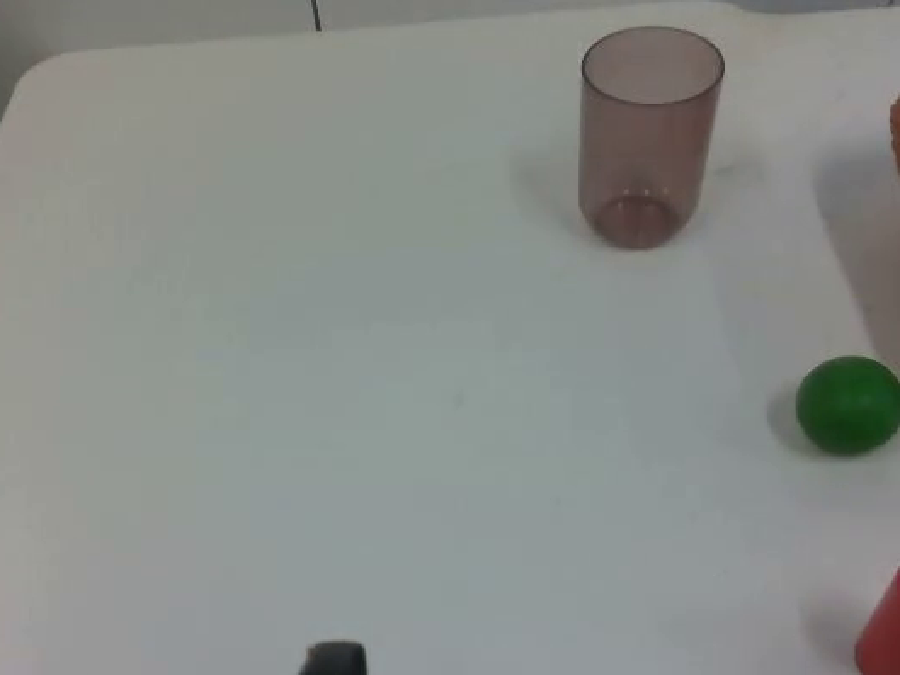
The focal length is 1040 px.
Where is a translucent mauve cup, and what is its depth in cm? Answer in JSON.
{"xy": [652, 79], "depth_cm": 55.8}
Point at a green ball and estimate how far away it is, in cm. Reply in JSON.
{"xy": [849, 403], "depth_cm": 45.1}
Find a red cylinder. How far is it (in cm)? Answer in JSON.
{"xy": [894, 641], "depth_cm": 37.6}
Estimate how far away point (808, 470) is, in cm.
47.1
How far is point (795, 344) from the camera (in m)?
0.521
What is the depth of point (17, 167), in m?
0.680
